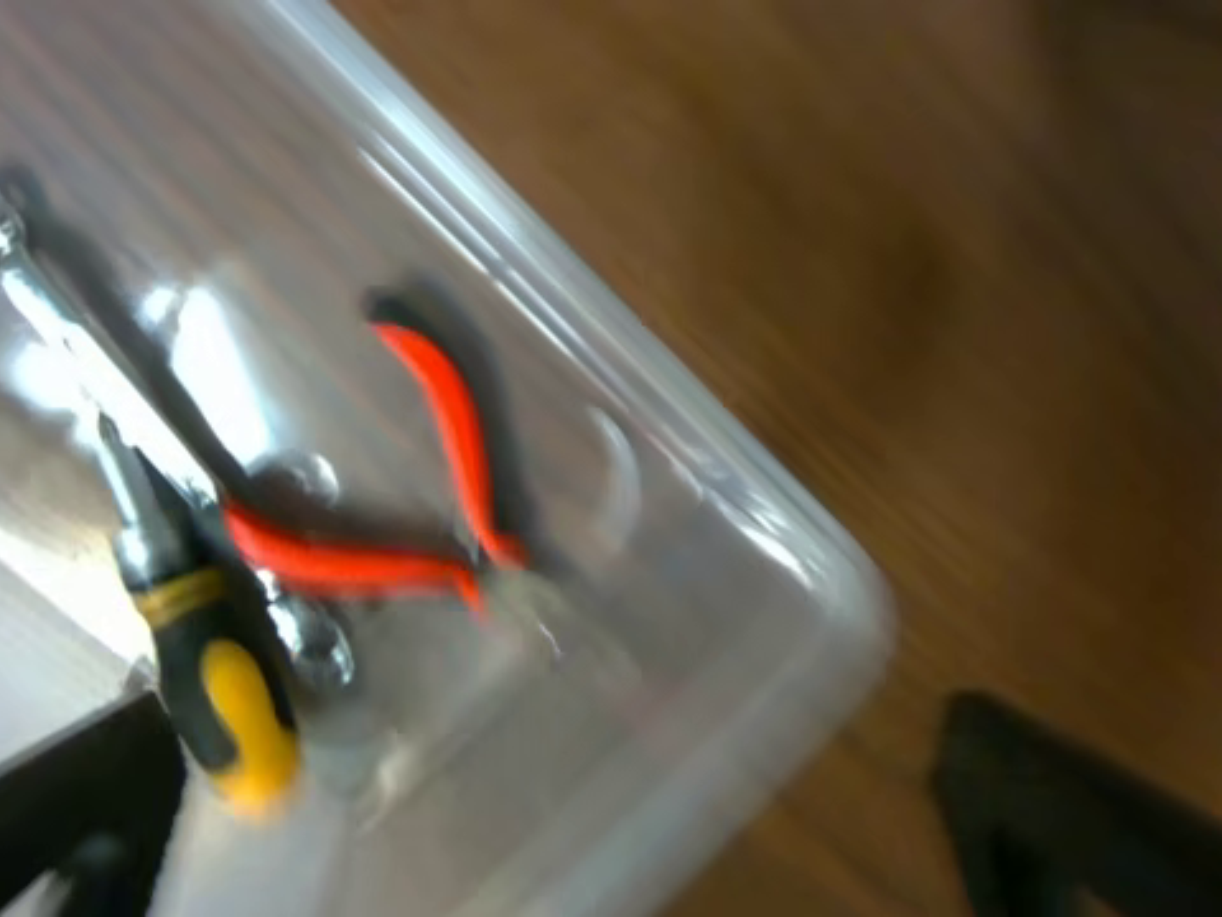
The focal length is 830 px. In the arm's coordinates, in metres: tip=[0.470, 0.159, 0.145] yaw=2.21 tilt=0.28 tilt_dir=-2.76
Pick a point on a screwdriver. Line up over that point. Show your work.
Screwdriver: pixel (212, 640)
Going straight down, the gripper lands at: (517, 487)
Error right in the picture ≈ -0.085 m
Error up in the picture ≈ -0.038 m
Picture right, in the arm's axes = (cos(yaw), sin(yaw)) = (cos(2.21), sin(2.21)) = (-0.597, 0.803)
Picture up, in the arm's axes = (-sin(yaw), cos(yaw)) = (-0.803, -0.597)
Move = error right × picture right + error up × picture up = -0.085 × (-0.597, 0.803) + (-0.038) × (-0.803, -0.597) = (0.081, -0.046) m
New position = tip + move = (0.470, 0.159) + (0.081, -0.046) = (0.551, 0.113) m
Distance to move = √(0.081² + (-0.046)²) = 0.093 m
Lined up already (within 0.02 m)? 0.093 ≥ 0.02, so no
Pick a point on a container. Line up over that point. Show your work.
Container: pixel (546, 767)
Going straight down, the gripper lands at: (517, 487)
Error right in the picture ≈ 0.008 m
Error up in the picture ≈ -0.093 m
Picture right, in the arm's axes = (cos(yaw), sin(yaw)) = (cos(2.21), sin(2.21)) = (-0.597, 0.803)
Picture up, in the arm's axes = (-sin(yaw), cos(yaw)) = (-0.803, -0.597)
Move = error right × picture right + error up × picture up = 0.008 × (-0.597, 0.803) + (-0.093) × (-0.803, -0.597) = (0.070, 0.062) m
New position = tip + move = (0.470, 0.159) + (0.070, 0.062) = (0.540, 0.221) m
Distance to move = √(0.070² + 0.062²) = 0.094 m
Lined up already (within 0.02 m)? 0.094 ≥ 0.02, so no
